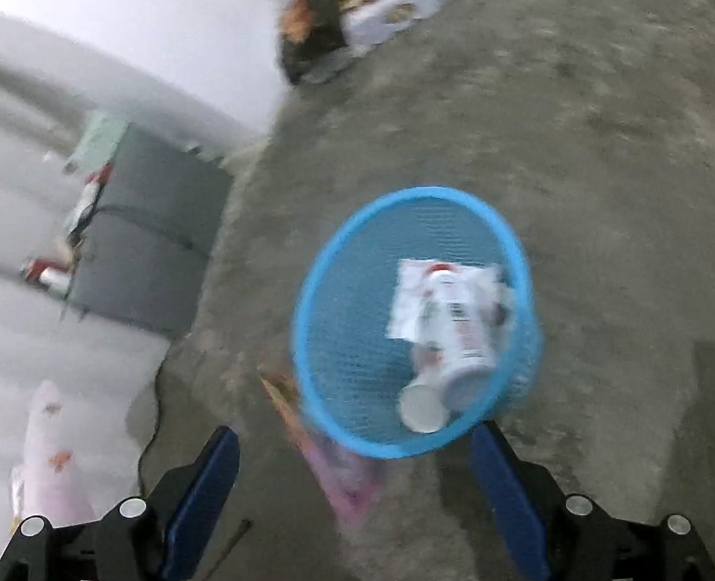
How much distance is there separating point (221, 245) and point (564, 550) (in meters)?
1.174

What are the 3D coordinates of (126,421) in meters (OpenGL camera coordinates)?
(-0.775, -0.418, -1.057)

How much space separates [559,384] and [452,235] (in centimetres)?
22.4

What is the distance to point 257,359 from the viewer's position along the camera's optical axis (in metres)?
0.814

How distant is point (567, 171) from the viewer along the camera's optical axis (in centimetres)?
47.0

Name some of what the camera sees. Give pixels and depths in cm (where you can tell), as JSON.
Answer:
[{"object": "basket", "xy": [302, 326], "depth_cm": 40.8}, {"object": "bottle", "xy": [456, 326]}]

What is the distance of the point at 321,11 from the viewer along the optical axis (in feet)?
2.697

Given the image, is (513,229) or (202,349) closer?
(513,229)

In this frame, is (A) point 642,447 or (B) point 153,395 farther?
(B) point 153,395

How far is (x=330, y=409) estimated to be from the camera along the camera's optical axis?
1.227ft

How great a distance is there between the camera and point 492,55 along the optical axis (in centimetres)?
63.1

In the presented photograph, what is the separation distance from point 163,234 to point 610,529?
3.847ft

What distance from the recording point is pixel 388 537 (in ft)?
1.570

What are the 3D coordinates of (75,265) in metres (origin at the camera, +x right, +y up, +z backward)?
(-0.782, 0.094, -0.860)

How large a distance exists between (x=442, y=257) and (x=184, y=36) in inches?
44.00

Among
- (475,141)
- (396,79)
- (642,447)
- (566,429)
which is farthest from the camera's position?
(396,79)

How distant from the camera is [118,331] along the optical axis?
105.1 centimetres

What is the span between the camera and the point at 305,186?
2.942ft
